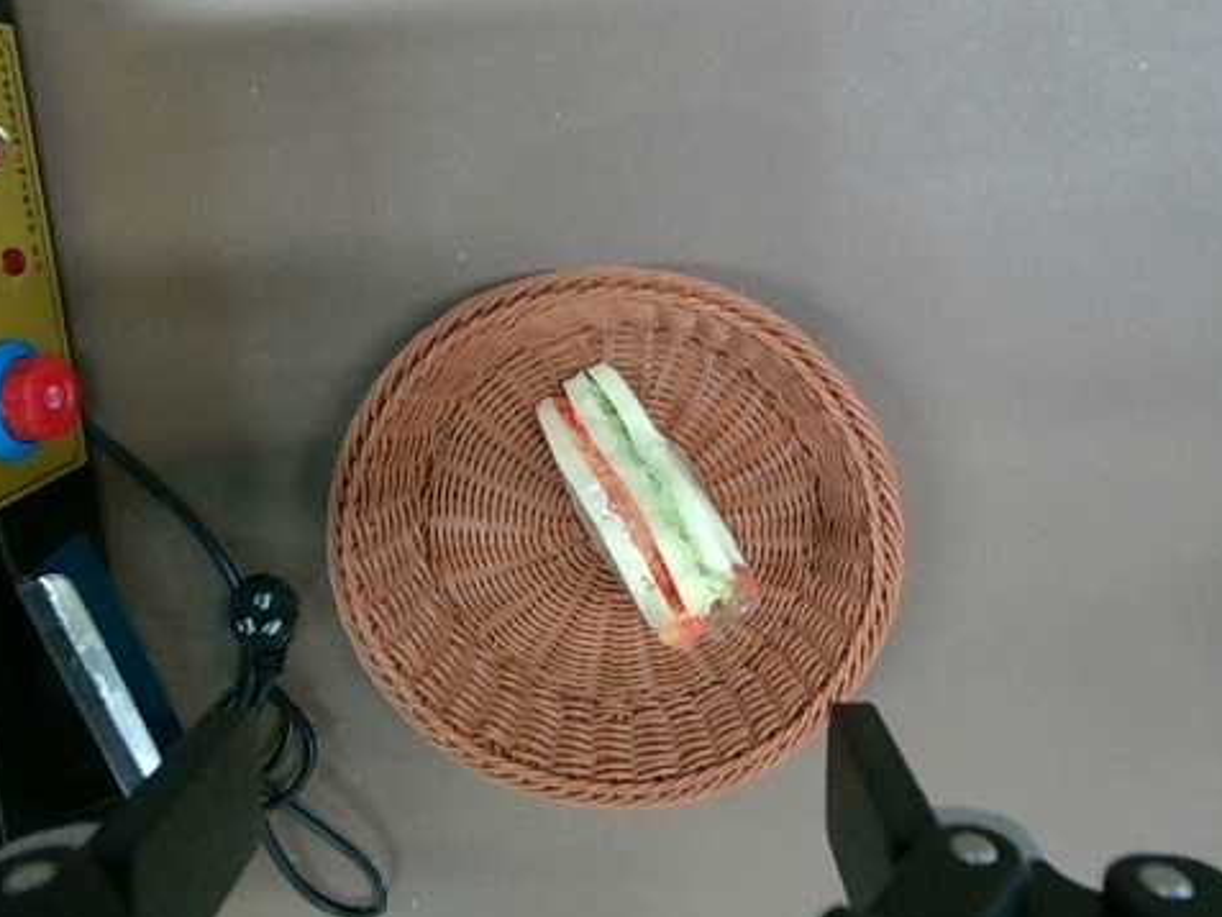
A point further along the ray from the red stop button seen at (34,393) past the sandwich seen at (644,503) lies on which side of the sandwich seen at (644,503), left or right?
right
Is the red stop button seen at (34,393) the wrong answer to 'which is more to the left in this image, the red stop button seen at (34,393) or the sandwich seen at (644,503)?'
no
